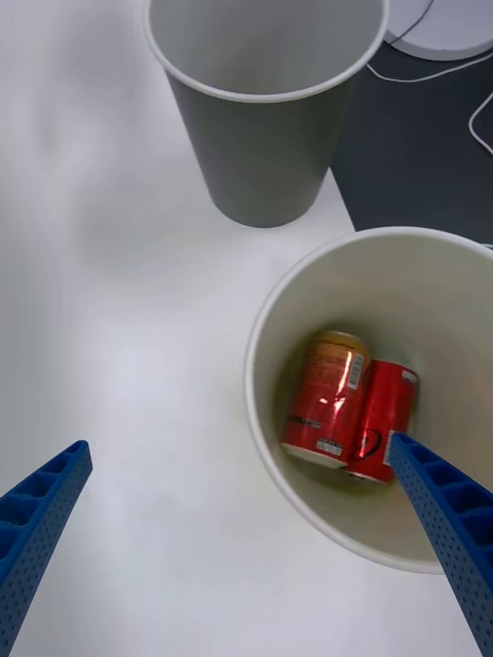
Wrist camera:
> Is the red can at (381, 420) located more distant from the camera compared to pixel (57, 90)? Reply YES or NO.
NO.
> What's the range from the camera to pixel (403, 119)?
23.2 inches.
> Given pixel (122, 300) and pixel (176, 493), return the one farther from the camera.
Pixel (122, 300).
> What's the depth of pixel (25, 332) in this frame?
20.2 inches.
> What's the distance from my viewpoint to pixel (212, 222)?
21.6 inches.
